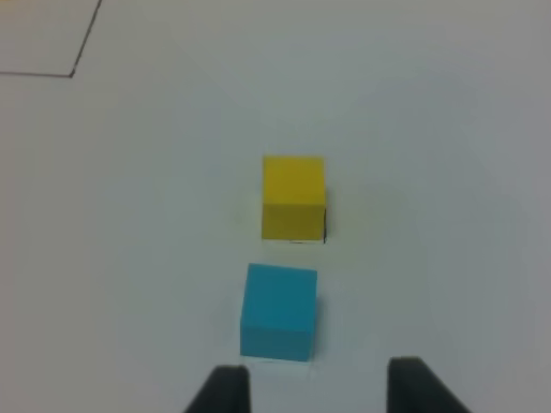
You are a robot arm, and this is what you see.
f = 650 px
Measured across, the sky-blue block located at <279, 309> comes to 4 centimetres.
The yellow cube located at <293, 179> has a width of 4 centimetres.
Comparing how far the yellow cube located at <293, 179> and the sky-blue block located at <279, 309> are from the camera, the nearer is the sky-blue block.
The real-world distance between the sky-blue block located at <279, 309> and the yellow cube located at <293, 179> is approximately 10 centimetres.
